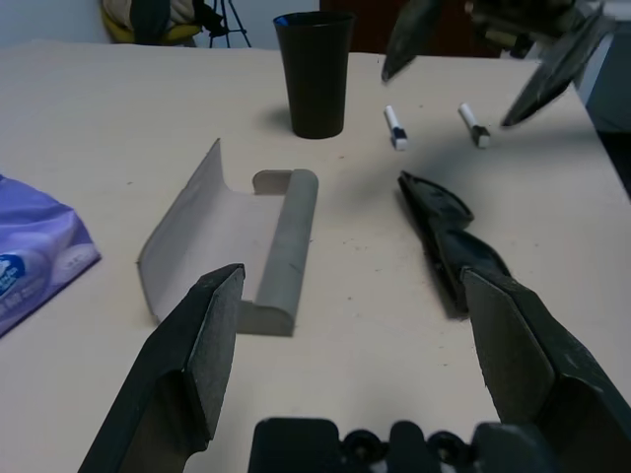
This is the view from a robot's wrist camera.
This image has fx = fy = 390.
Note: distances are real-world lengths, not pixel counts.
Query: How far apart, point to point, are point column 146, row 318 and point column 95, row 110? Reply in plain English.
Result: Straight-line distance, point column 146, row 318 to point column 95, row 110: 43.4 cm.
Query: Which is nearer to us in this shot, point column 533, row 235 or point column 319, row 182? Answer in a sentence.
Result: Comparing how far point column 533, row 235 and point column 319, row 182 are from the camera, the nearer is point column 533, row 235.
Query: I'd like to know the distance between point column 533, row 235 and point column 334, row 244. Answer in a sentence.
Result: From point column 533, row 235 to point column 334, row 244 it is 14.6 cm.
